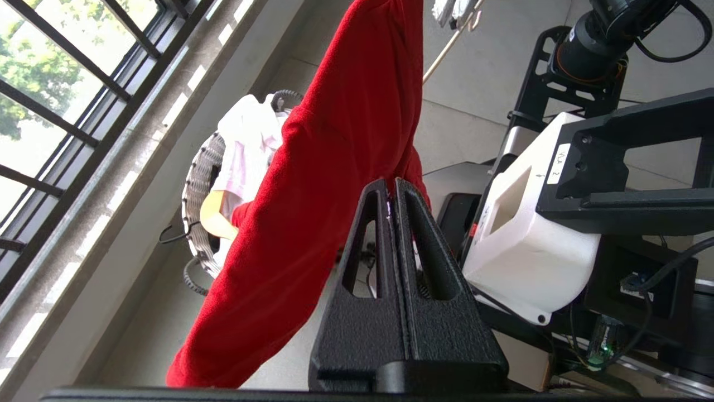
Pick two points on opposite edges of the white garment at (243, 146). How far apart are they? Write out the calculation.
True span: about 22.8 cm
Edge pixels: (221, 190), (270, 94)
Span in the image = sqrt((270 - 221)^2 + (190 - 94)^2) = 108 px
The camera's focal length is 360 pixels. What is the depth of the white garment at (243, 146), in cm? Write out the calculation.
Depth = focal length * true span / span in the image = 360 * 22.8 / 108 = 76.0 cm
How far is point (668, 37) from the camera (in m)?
1.19
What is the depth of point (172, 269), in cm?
105.0
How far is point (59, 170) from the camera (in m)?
0.80
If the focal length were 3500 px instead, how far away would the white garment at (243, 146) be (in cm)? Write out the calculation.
Depth = focal length * true span / span in the image = 3500 * 22.8 / 108 = 738.9 cm
